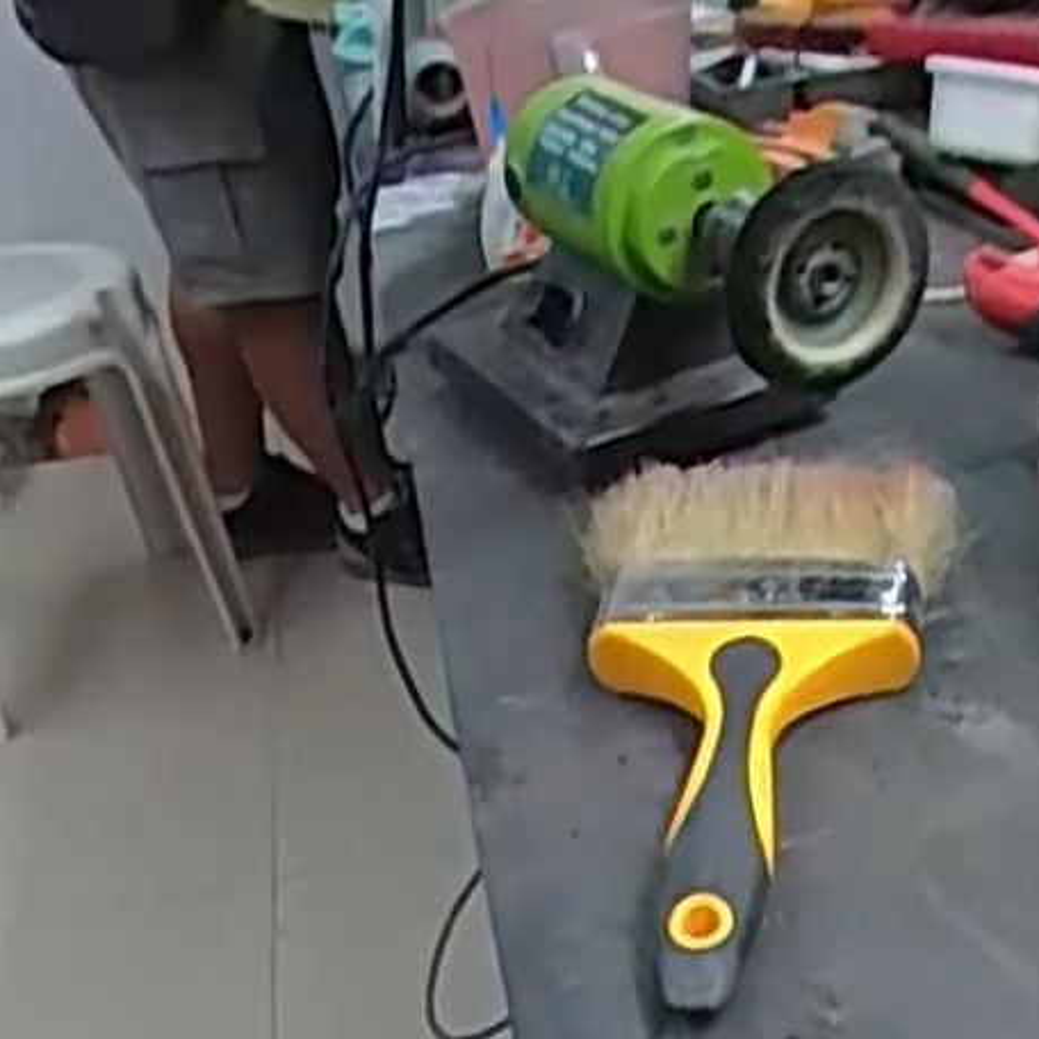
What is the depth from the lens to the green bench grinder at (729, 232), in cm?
66.3
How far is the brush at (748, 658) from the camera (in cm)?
51.3
